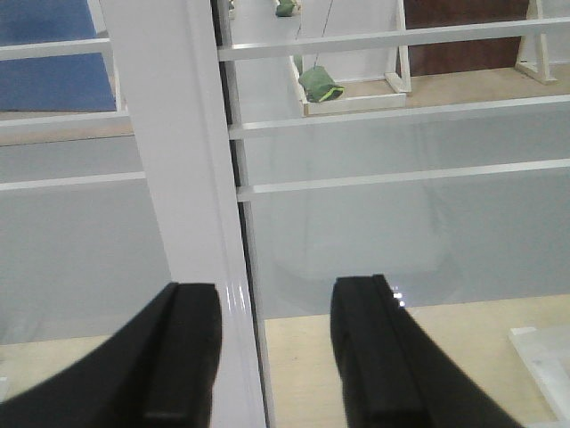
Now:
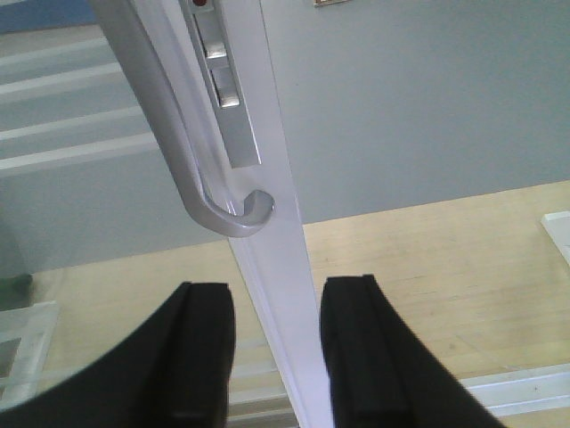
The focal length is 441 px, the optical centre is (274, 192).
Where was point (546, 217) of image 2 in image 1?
[512, 331]
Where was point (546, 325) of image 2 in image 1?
out of view
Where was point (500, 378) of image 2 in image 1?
out of view
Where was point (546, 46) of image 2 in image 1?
hidden
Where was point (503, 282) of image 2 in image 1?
hidden
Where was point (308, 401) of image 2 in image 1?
out of view
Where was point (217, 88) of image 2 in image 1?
moved
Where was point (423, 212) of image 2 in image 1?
hidden
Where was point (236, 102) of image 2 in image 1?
moved
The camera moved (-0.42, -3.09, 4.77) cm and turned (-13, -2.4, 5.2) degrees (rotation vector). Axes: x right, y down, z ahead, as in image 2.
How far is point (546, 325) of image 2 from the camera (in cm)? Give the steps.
Same point in image 1: out of view, so can't triangulate
Depth ≈ 103.8 cm
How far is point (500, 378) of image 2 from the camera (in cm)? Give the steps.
Same point in image 1: out of view, so can't triangulate
Depth ≈ 96.7 cm
